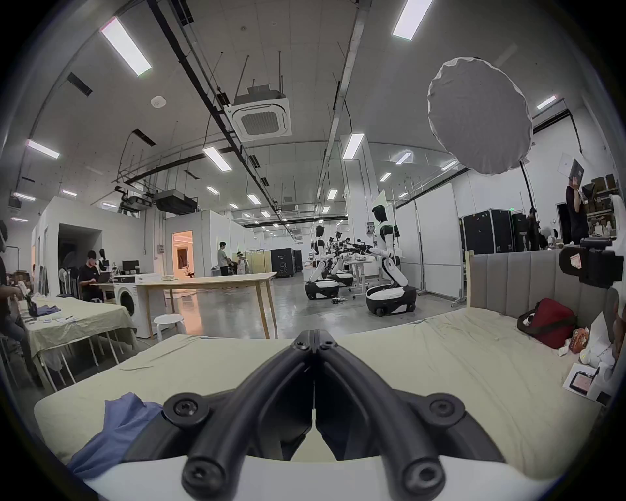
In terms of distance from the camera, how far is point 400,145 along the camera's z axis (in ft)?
20.41

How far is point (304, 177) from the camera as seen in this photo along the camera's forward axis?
815.7cm

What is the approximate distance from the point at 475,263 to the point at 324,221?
24.263 feet

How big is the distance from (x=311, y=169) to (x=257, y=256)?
170.56 inches

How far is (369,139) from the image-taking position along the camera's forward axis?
5.95 m

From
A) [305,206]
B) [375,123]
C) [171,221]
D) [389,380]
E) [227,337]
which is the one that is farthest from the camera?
[305,206]

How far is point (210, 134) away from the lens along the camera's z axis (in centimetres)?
436.7

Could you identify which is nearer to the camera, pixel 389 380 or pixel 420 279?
pixel 389 380

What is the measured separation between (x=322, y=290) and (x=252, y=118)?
3415mm

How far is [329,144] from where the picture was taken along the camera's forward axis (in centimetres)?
480.8

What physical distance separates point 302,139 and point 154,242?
22.264ft

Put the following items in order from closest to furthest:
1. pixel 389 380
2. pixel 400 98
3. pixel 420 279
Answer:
pixel 389 380 → pixel 420 279 → pixel 400 98

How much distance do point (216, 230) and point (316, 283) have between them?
16.542 feet

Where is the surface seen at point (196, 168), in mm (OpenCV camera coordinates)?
(-4785, -3386, 6137)

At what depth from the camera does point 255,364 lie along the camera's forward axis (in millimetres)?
664

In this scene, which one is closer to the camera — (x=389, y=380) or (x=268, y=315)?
(x=389, y=380)

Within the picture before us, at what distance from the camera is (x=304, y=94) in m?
3.76

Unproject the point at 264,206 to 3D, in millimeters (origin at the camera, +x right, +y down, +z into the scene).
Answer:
(-2201, -2023, 8101)

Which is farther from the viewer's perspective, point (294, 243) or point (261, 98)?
point (294, 243)

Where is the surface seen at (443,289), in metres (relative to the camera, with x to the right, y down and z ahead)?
(2.108, 0.624, 2.494)

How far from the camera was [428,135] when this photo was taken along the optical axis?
5.24 meters

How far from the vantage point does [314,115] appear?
4.64 m

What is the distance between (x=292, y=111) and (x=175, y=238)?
6.37 meters
